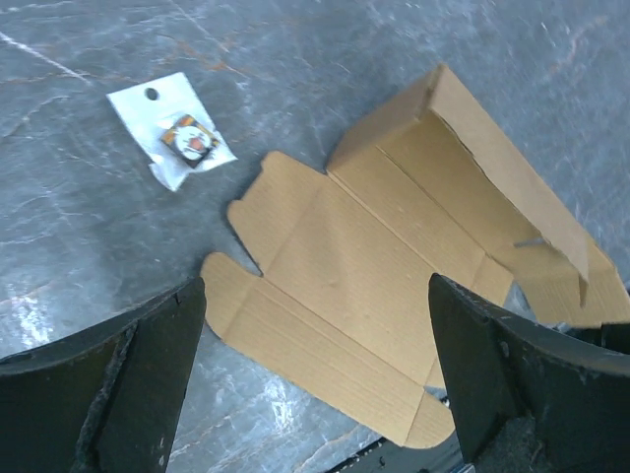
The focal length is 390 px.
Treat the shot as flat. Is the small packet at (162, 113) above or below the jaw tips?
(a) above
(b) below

(a)

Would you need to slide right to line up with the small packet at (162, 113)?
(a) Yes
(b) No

(b)

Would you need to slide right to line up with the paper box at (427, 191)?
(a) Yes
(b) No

(a)

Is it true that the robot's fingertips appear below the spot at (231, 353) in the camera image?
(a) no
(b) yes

(a)

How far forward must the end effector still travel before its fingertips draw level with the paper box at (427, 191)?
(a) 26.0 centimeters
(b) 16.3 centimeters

(b)

